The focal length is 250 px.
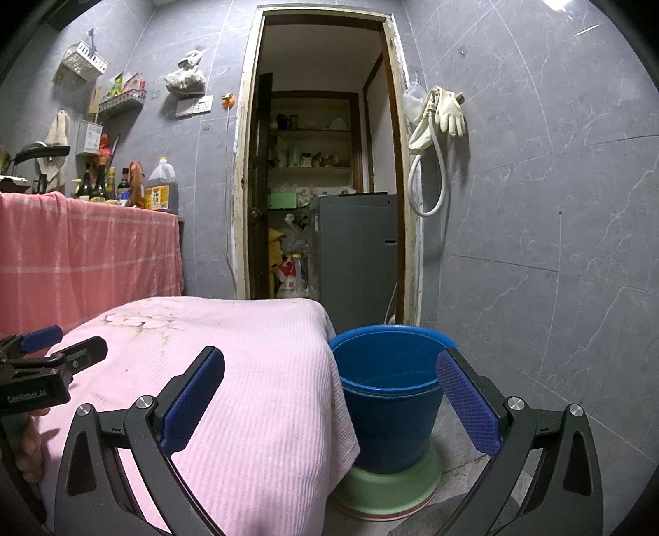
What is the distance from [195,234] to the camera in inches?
35.11

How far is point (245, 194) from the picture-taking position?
0.93 metres

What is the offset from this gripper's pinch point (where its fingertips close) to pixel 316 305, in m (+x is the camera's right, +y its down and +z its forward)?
(-0.023, 0.026, 0.392)

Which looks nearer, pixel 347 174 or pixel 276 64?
pixel 276 64

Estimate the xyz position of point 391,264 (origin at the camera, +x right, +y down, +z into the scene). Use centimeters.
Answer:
(36.6, -5.7, 140.7)

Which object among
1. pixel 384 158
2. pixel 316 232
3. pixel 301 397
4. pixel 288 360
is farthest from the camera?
pixel 384 158

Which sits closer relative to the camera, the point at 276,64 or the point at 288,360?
the point at 288,360

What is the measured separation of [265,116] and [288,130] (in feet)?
1.42

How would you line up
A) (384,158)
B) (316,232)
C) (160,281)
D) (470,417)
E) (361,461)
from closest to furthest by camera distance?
(470,417) < (361,461) < (160,281) < (316,232) < (384,158)

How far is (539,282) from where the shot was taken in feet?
1.60

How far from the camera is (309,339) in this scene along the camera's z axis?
1.033ft

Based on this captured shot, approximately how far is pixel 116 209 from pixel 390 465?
0.85 meters

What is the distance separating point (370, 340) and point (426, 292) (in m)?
0.57

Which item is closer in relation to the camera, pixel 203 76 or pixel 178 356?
pixel 178 356

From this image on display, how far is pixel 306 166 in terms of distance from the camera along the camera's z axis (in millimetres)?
2138

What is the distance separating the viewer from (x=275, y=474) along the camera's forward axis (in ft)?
0.46

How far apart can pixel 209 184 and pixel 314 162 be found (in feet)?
4.86

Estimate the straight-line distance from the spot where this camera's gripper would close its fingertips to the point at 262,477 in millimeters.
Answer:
117

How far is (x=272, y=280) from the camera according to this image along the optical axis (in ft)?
6.18

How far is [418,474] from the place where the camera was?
0.40 m

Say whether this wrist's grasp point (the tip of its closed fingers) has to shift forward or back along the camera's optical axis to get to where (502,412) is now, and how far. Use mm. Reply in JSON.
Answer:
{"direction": "back", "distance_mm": 72}

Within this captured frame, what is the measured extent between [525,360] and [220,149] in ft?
4.18

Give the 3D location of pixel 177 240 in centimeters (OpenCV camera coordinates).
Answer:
(-54.8, -12.5, 81.0)

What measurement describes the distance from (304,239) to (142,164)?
1.31 m

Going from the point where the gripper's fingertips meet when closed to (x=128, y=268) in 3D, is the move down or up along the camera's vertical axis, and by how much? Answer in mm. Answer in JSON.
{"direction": "up", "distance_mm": 54}

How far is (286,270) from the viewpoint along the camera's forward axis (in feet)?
6.12

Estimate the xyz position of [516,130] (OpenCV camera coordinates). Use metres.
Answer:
(0.543, -0.413, 0.481)
